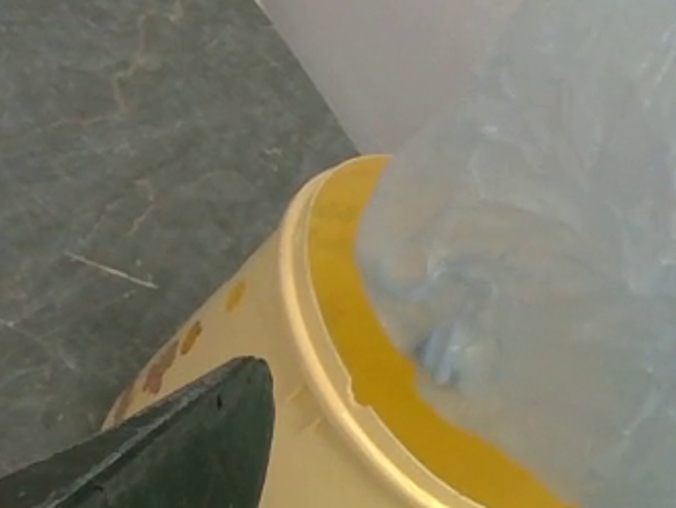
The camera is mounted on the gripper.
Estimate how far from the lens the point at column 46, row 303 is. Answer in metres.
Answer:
0.643
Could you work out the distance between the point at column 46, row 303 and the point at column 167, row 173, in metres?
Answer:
0.180
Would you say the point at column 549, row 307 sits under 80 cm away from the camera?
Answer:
Yes.
